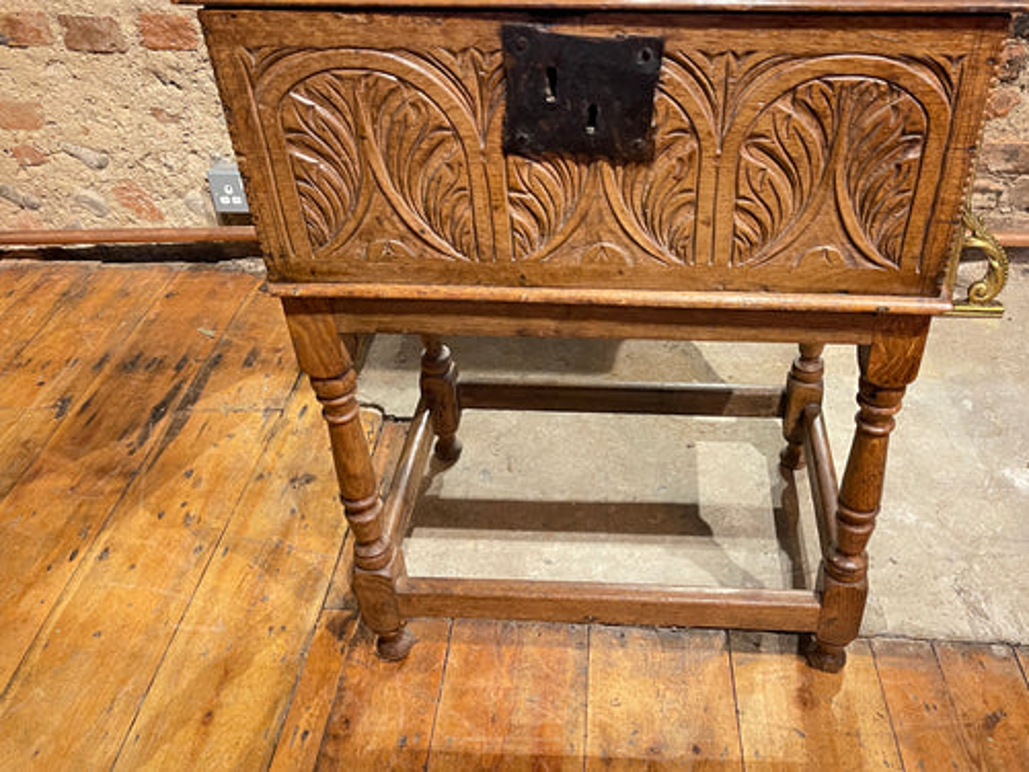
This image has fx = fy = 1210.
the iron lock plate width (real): 12.6 cm
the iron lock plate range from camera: 102.3 cm
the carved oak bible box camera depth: 107.0 cm
